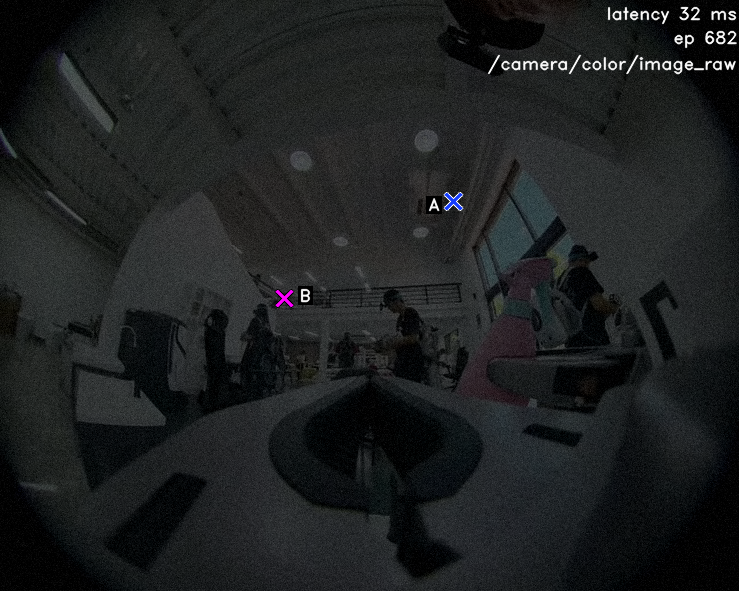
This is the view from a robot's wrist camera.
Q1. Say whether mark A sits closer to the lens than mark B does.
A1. Yes.

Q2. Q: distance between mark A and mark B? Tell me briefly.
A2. 804 cm

